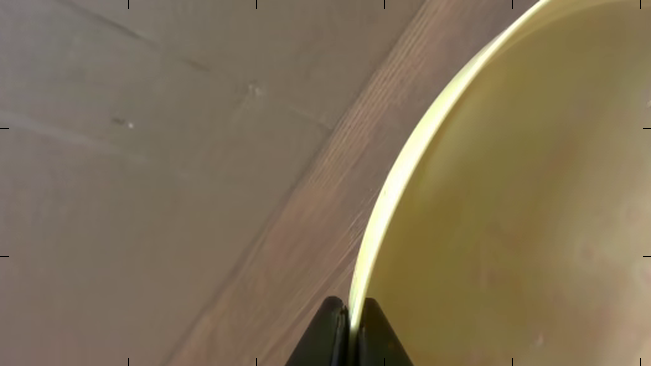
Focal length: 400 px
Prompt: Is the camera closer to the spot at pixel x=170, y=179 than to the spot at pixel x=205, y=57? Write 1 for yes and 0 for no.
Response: 0

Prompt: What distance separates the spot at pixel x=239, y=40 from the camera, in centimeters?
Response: approx. 44.2 centimeters

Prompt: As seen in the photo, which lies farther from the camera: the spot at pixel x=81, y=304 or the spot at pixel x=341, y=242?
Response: the spot at pixel x=81, y=304

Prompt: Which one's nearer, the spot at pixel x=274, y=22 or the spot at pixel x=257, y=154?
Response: the spot at pixel x=274, y=22

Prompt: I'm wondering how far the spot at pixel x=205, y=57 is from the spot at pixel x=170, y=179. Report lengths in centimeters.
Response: approx. 16.6 centimeters

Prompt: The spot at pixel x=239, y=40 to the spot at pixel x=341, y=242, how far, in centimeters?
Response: approx. 25.6 centimeters

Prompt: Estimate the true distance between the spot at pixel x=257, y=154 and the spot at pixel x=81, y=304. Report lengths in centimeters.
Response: approx. 34.3 centimeters

